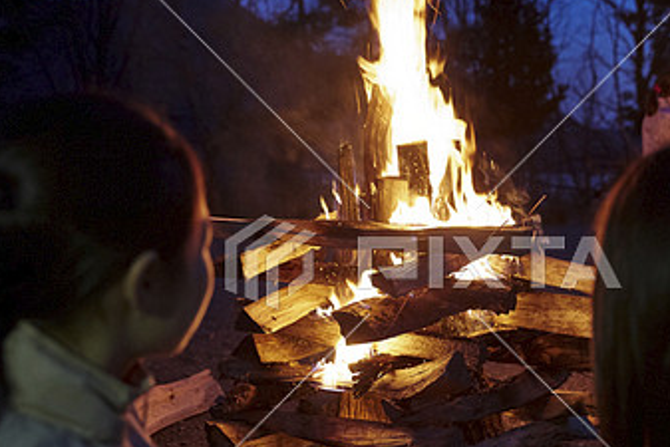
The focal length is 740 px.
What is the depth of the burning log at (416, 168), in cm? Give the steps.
Endpoints: (411, 143), (417, 195)
Physical size ≈ 32.3 cm
Apparent size = sqrt((417 - 411)^2 + (195 - 143)^2) = 52 px
Distance = focal length * physical size / apparent size = 740 * 32.3 / 52 = 459.7 cm
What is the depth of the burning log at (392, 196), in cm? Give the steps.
Endpoints: (388, 176), (388, 222)
Physical size ≈ 27.4 cm
Apparent size = 222 - 176 = 46 px
Distance = focal length * physical size / apparent size = 740 * 27.4 / 46 = 440.8 cm
